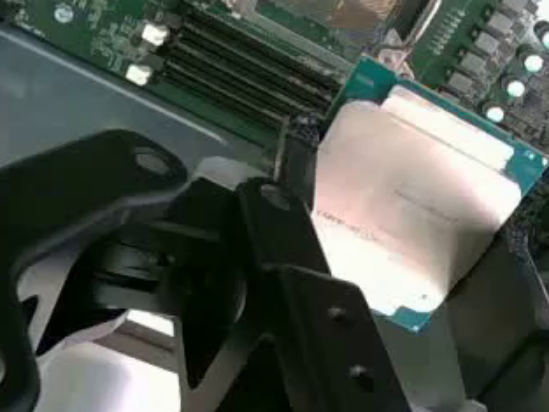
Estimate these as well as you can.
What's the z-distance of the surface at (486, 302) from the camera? The depth is 14.4 cm.
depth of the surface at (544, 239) Approximately 34.6 cm.
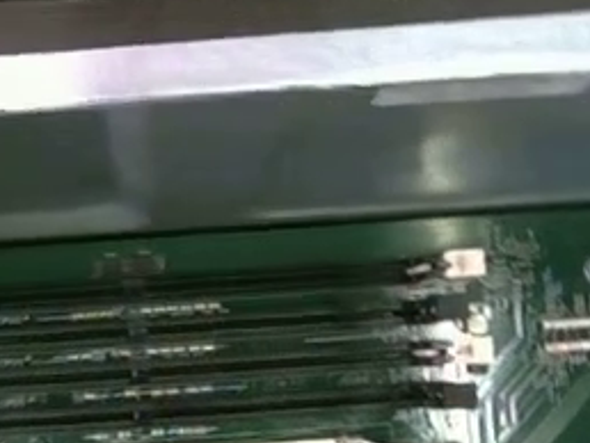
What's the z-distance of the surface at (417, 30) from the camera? The depth is 8.4 cm.
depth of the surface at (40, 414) Approximately 21.4 cm.
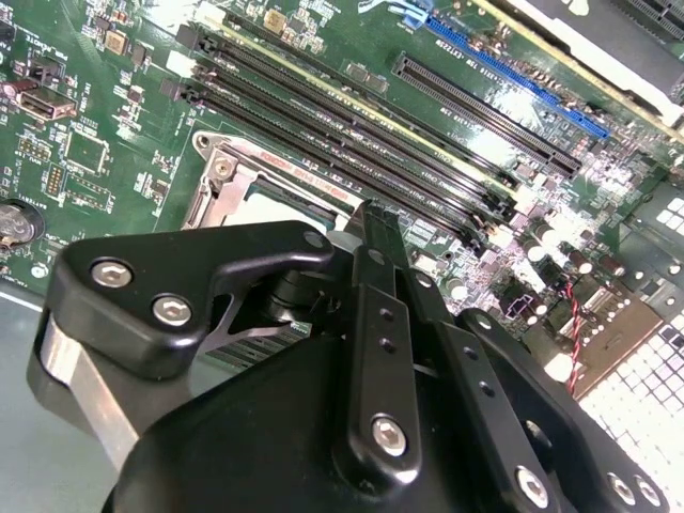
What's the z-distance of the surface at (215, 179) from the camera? The depth is 18.9 cm.
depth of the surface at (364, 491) Approximately 6.2 cm.
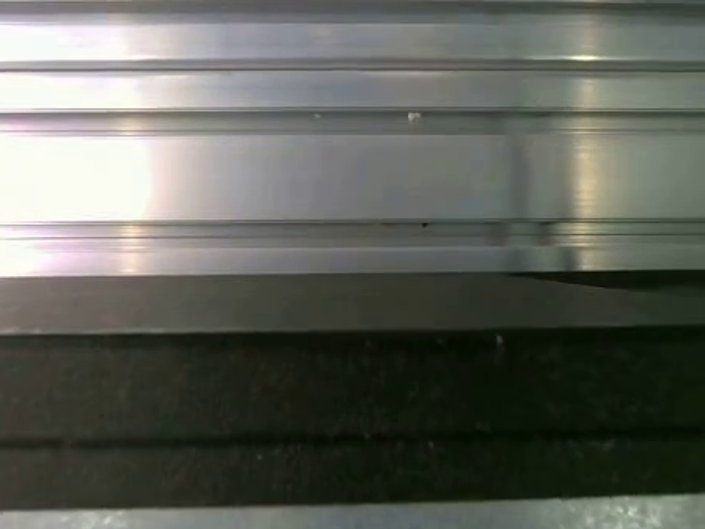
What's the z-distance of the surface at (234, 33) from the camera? The depth is 21.8 cm.
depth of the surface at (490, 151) Approximately 22.1 cm.
